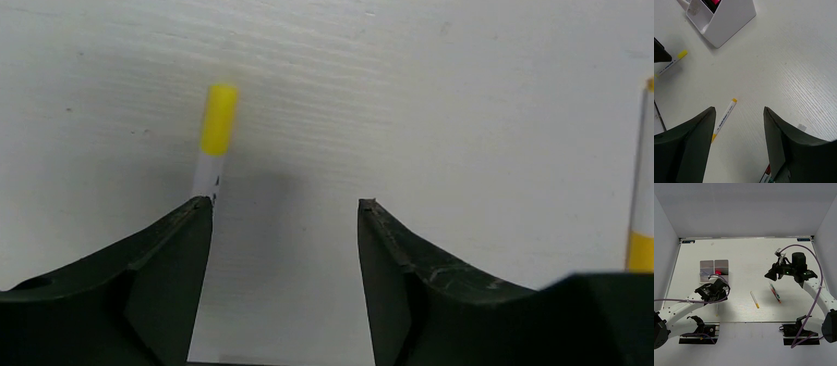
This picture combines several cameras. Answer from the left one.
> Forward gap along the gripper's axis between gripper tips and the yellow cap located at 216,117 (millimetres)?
56 mm or so.
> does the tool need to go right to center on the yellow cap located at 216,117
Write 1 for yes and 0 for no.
0
